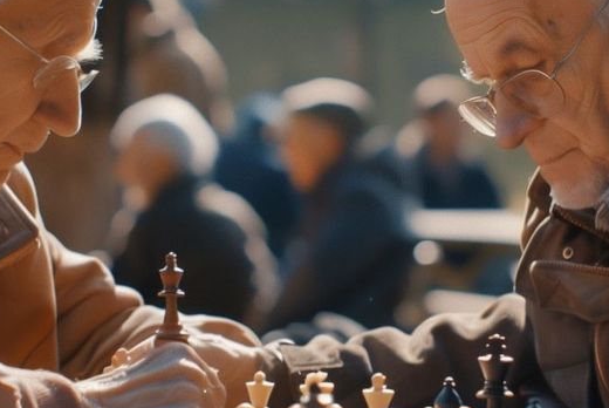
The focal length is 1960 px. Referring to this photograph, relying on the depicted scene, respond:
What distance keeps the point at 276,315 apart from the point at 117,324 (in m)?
5.57

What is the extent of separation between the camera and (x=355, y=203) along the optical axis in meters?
10.7

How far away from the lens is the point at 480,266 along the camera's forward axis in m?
13.3

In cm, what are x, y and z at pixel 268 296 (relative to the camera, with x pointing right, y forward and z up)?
(-20, 1102, -52)

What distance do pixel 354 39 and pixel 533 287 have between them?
96.3ft

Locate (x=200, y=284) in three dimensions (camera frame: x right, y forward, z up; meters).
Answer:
(-0.51, 9.59, -0.39)

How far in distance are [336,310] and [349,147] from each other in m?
0.97

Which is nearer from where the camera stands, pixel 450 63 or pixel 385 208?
pixel 385 208

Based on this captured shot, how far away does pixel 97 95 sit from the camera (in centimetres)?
809

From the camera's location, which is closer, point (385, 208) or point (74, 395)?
point (74, 395)

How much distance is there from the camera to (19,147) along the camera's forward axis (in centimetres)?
435

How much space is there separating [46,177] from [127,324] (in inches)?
128

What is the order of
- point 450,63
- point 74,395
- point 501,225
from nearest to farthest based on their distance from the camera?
point 74,395 < point 501,225 < point 450,63

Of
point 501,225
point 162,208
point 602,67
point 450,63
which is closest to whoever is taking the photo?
point 602,67

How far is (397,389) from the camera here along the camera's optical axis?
5.00m

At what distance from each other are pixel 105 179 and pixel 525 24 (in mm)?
4049

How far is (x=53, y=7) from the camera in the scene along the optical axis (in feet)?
13.9

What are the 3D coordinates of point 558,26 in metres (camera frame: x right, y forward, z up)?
(0.58, 4.48, 0.41)

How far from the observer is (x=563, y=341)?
4.67 meters

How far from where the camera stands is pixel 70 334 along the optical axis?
4962 mm

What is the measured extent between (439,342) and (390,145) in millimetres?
6335

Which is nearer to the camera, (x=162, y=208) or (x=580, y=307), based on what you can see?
(x=580, y=307)

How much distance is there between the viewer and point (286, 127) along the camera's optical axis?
1116cm
